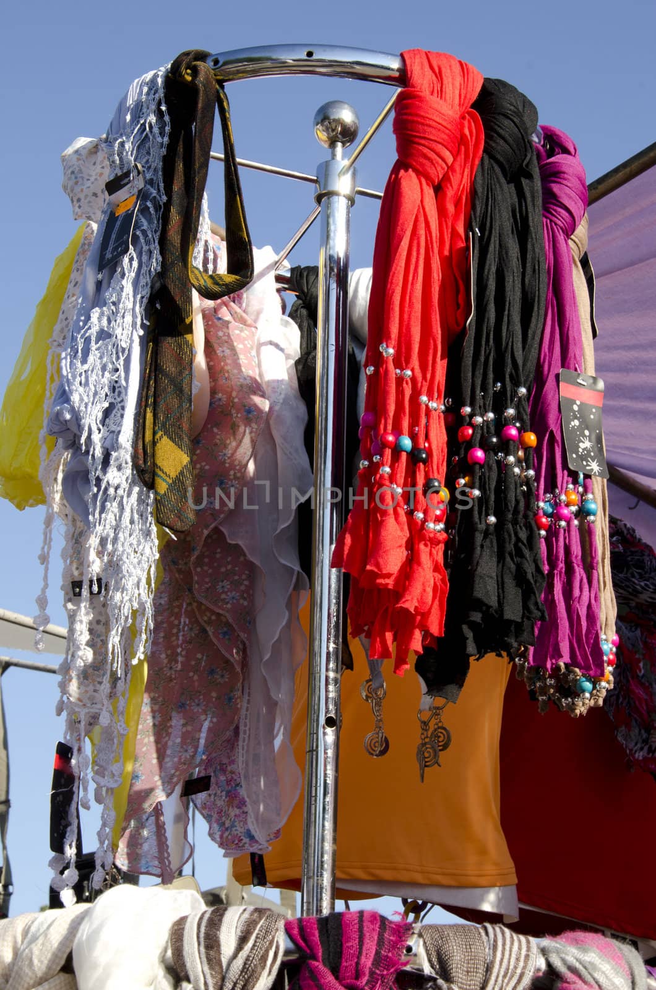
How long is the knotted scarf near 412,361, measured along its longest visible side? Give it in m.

It's 0.80 m long.

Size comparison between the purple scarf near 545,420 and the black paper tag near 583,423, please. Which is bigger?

the purple scarf

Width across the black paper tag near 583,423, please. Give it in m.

About 0.05 m.

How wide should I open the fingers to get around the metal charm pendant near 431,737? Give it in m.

Around 0.04 m across.

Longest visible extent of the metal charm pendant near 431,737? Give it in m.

I'd guess 0.12 m.

